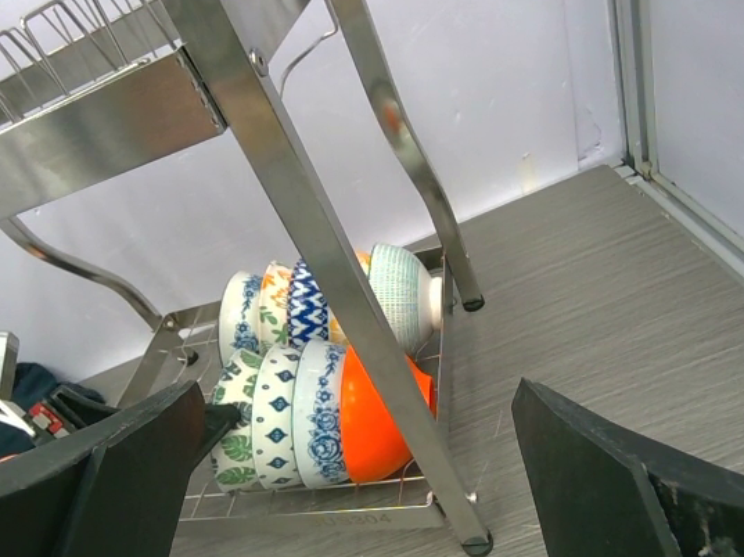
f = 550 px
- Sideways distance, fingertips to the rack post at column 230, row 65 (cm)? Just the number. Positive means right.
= -4.1
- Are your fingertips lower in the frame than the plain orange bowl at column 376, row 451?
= no
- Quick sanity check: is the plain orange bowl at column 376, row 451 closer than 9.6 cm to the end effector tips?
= no
